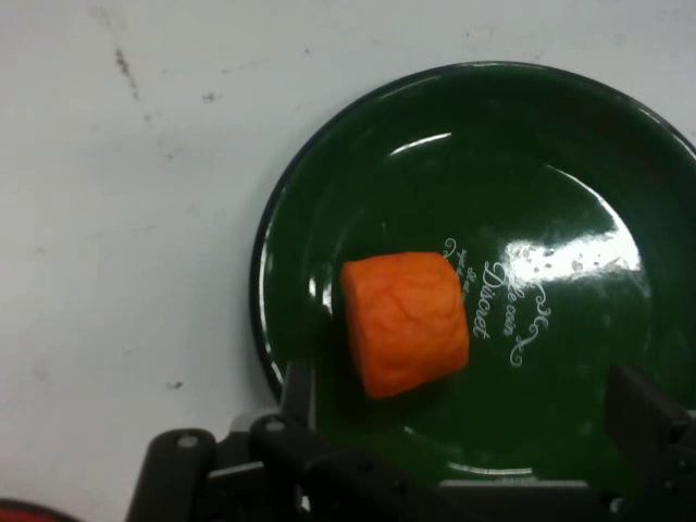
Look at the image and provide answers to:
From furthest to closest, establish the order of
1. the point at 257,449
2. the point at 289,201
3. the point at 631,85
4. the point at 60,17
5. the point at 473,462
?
1. the point at 60,17
2. the point at 631,85
3. the point at 289,201
4. the point at 473,462
5. the point at 257,449

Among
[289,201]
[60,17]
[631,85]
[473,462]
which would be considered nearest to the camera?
[473,462]

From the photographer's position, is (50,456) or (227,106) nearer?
(50,456)

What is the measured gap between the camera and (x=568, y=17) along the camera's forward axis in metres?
0.38

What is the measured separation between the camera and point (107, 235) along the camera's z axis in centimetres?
35.4

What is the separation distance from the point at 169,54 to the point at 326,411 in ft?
0.76

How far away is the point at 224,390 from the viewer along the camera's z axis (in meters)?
0.32

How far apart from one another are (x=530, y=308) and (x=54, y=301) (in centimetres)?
24.1

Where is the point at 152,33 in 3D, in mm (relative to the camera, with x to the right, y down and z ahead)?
(-117, -136, 397)

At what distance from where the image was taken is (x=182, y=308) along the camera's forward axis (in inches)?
13.23

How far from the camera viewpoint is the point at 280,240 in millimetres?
322

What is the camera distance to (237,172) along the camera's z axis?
1.185 feet

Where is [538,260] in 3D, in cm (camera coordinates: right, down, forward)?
(9.4, 0.0, 32.7)

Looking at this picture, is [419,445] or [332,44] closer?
[419,445]

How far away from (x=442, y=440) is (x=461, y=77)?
0.18 m

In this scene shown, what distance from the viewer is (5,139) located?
1.246ft

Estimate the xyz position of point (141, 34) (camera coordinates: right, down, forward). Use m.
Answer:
(-0.124, -0.136, 0.398)

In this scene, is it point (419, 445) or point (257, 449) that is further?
point (419, 445)

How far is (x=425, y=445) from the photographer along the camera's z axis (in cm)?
29.9

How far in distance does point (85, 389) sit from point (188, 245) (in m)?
0.09

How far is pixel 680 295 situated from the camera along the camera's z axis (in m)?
0.31

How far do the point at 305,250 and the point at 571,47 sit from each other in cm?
19.1

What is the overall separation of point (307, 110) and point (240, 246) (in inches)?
3.46
